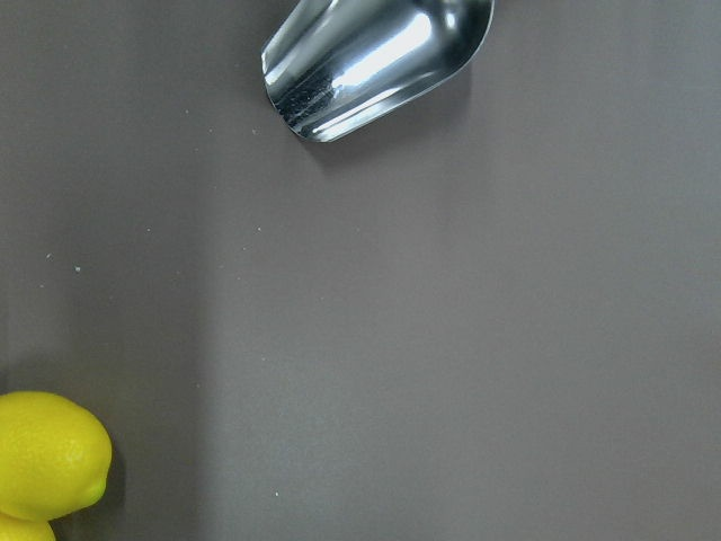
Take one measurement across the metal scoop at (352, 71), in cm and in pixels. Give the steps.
True size ≈ 12.2 cm
Edge pixels: (261, 71), (459, 71)
Size in pixels = 459 - 261 = 198 px
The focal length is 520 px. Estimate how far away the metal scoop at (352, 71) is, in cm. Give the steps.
Distance = focal length · true size / size in pixels = 520 · 12.2 / 198 = 32.0 cm
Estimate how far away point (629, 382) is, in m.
0.376
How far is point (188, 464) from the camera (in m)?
0.353
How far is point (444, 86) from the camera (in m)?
0.349
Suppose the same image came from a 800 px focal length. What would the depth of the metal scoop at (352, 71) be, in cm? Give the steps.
Distance = focal length · true size / size in pixels = 800 · 12.2 / 198 = 49.3 cm
